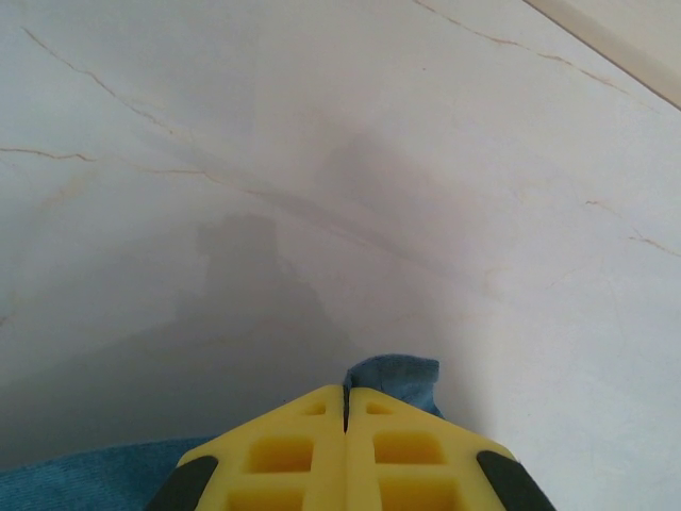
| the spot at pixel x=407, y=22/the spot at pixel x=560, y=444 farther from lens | The spot at pixel x=560, y=444 |
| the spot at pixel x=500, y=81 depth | 0.191 meters |
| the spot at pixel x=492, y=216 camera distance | 0.193 meters |
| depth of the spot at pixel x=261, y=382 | 0.172 meters |
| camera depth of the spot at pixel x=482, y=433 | 0.197 meters |
